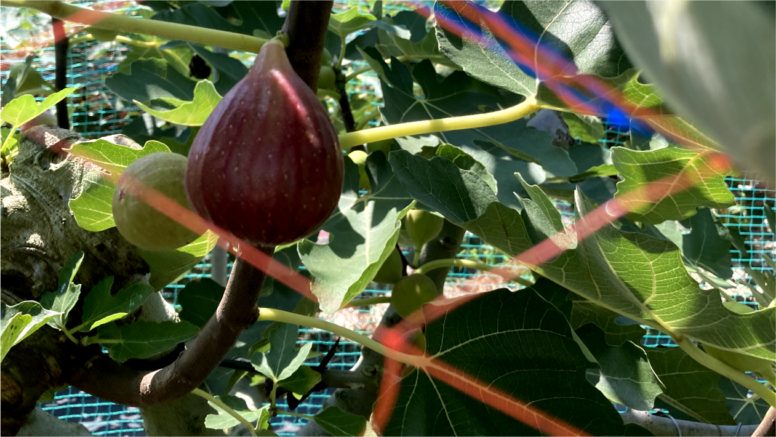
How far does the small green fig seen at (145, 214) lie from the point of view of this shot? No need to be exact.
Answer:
About 11 in.
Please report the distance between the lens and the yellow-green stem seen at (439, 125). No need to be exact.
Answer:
About 13 in.
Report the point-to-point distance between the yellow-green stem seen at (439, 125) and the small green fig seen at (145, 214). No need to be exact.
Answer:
About 5 in.
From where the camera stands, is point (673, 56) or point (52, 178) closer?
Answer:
Point (673, 56).
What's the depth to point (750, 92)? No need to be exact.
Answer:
About 5 in.
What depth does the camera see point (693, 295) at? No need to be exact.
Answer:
About 14 in.
